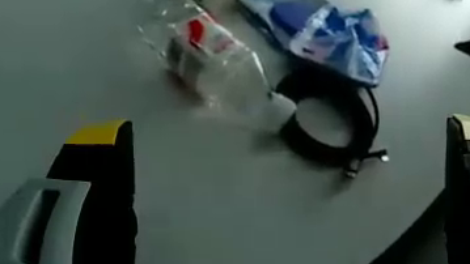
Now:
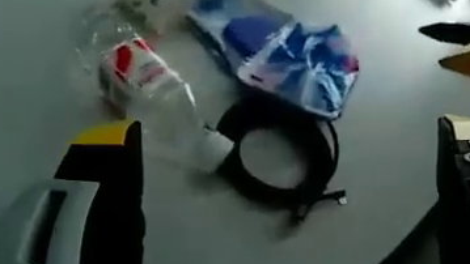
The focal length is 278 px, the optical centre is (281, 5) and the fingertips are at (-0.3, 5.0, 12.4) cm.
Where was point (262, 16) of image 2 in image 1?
[299, 1]
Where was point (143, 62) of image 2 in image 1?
[213, 34]
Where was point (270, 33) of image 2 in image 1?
[311, 14]
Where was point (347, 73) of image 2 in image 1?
[379, 51]
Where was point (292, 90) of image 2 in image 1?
[340, 61]
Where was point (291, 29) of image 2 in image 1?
[328, 11]
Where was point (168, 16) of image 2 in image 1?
out of view
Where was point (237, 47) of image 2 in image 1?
[283, 26]
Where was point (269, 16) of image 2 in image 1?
[304, 1]
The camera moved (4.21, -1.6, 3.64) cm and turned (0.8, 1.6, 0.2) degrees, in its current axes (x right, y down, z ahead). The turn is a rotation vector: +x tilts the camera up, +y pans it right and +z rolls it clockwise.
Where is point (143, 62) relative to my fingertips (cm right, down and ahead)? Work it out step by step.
Same point in image 1: (213, 34)
Lens distortion: too large to triangulate
Depth by eye ≈ 18.6 cm
Right of the camera ≈ -10.3 cm
Down from the camera ≈ 4.2 cm
From the fingertips = (right, down, depth) - fingertips = (-10.3, 4.2, 18.6) - (-0.3, 5.0, 12.4) = (-10.0, -0.8, 6.2) cm
If I closed now, would that point be between the fingertips? no
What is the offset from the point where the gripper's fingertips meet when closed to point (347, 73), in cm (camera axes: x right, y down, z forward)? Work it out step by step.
Same point in image 1: (379, 51)
Lens distortion: too large to triangulate
Depth by eye ≈ 31.7 cm
Right of the camera ≈ 7.9 cm
Down from the camera ≈ 8.1 cm
From the fingertips = (right, down, depth) - fingertips = (7.9, 8.1, 31.7) - (-0.3, 5.0, 12.4) = (8.2, 3.1, 19.3) cm
If I closed now, would that point be between the fingertips? no
